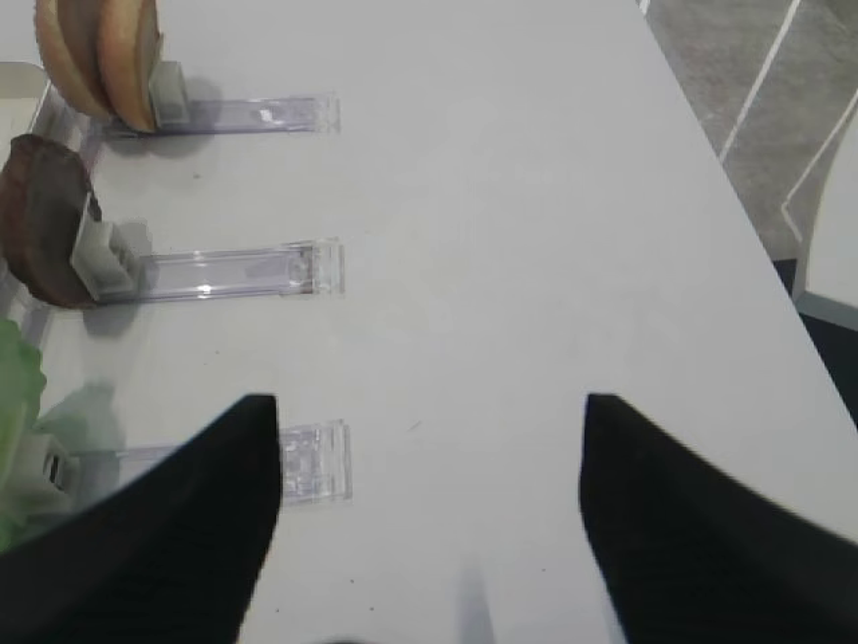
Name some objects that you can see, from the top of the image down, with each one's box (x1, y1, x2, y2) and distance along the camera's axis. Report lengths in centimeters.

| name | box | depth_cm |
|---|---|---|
| toy burger bun | [98, 0, 160, 131] | 40.6 |
| toy burger bun | [35, 0, 113, 119] | 39.0 |
| white plastic block | [149, 62, 190, 129] | 45.0 |
| clear plastic rail | [102, 94, 339, 140] | 49.0 |
| white plastic block | [70, 195, 139, 302] | 35.6 |
| clear plastic rail | [99, 239, 345, 306] | 40.2 |
| clear plastic rail | [72, 420, 353, 511] | 32.9 |
| white plastic block | [5, 433, 79, 515] | 28.4 |

